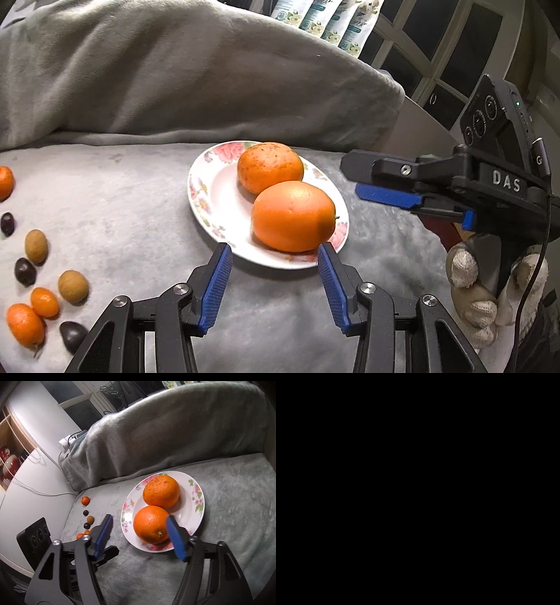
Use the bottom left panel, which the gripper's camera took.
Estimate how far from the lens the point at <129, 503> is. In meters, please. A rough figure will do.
0.26 meters

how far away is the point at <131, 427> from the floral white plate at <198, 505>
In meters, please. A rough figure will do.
0.22 meters

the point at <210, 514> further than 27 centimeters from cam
no

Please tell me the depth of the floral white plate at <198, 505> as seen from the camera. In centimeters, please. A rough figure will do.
16 centimeters

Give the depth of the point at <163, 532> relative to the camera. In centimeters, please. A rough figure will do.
14 centimeters

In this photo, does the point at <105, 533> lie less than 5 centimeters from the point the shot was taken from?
no

